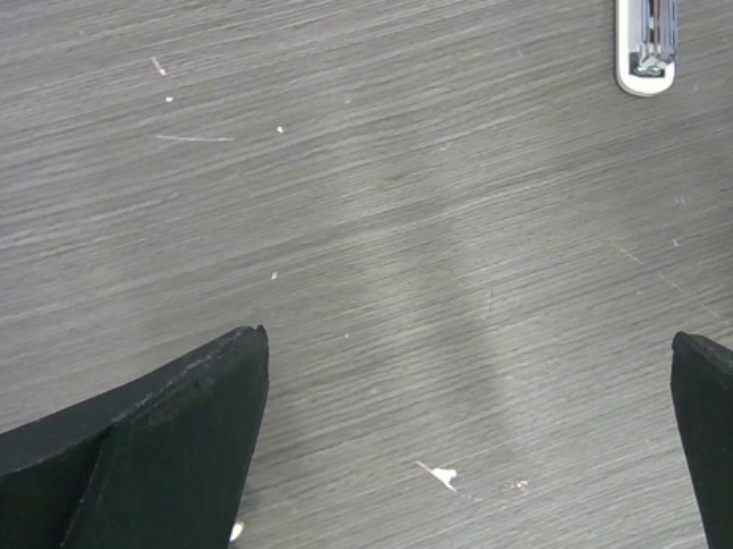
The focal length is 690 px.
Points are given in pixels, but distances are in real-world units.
The point at (89, 200) lies at a distance from the point at (266, 133) of about 0.089 m.
The point at (282, 266) lies at a distance from the point at (603, 143) of about 0.175 m.
The point at (304, 336) lies at a distance from the point at (364, 358) of about 0.031 m.
Seen from the camera, the point at (336, 54) lies at a depth of 0.352 m.
From the viewpoint of this photo, the point at (304, 336) is 0.341 m away.
The camera sees the point at (364, 358) at a depth of 0.339 m.
The distance from the camera to the point at (266, 133) is 0.350 m.
Along the camera's viewing axis, the point at (282, 266) is 0.345 m out.
